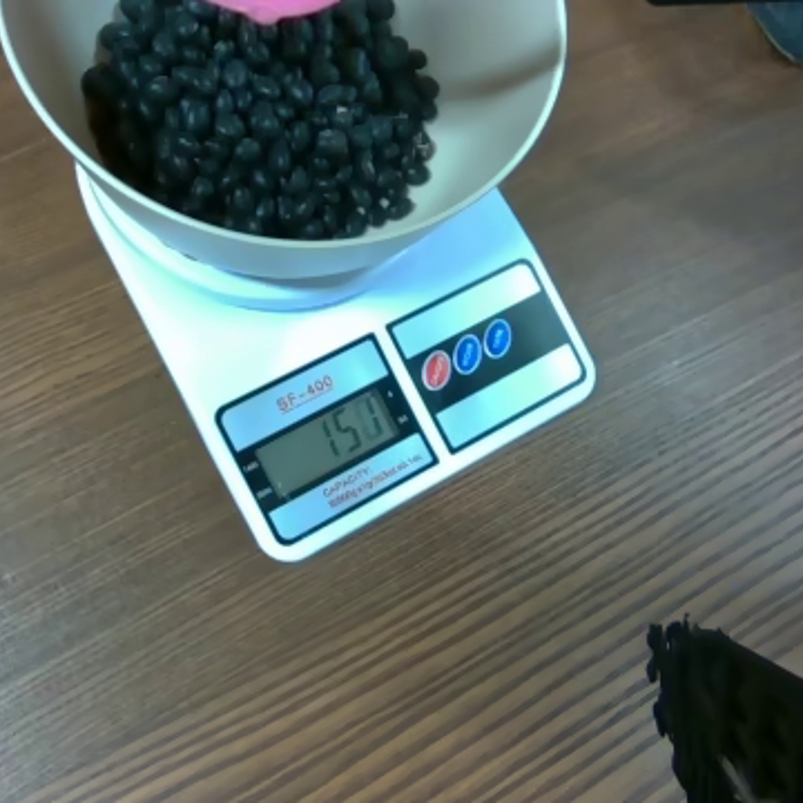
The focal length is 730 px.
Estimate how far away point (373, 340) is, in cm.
27.6
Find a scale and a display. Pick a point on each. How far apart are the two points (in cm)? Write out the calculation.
Scale: at (364, 378), depth ~ 27.3 cm
Display: at (353, 427), depth ~ 27.1 cm
Difference in the image plane ~ 1.9 cm
Depth difference = 27.3 - 27.1 = 0.2 cm
Straight-line distance = sqrt(difference in the image plane**2 + depth difference**2) = sqrt(1.9**2 + 0.2**2) = 1.9 cm
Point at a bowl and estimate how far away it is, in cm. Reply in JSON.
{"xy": [494, 43], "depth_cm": 25.2}
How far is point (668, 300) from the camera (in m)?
0.325
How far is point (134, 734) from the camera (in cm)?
25.4
